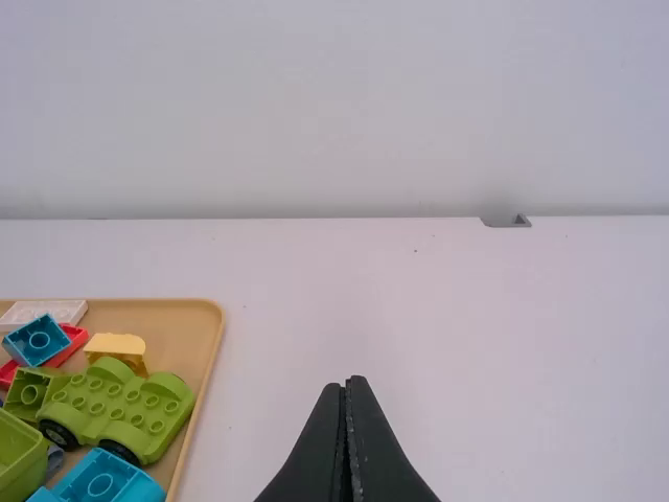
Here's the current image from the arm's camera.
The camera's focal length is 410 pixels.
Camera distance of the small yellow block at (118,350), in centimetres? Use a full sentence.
The depth of the small yellow block at (118,350) is 30.9 cm.
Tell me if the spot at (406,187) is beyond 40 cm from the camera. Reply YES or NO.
YES.
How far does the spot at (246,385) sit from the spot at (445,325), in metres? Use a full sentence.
The vector from the spot at (445,325) to the spot at (246,385) has a length of 0.189 m.
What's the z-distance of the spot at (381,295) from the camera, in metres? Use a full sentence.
Seen from the camera, the spot at (381,295) lies at a depth of 0.426 m.
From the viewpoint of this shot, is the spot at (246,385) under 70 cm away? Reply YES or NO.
YES.
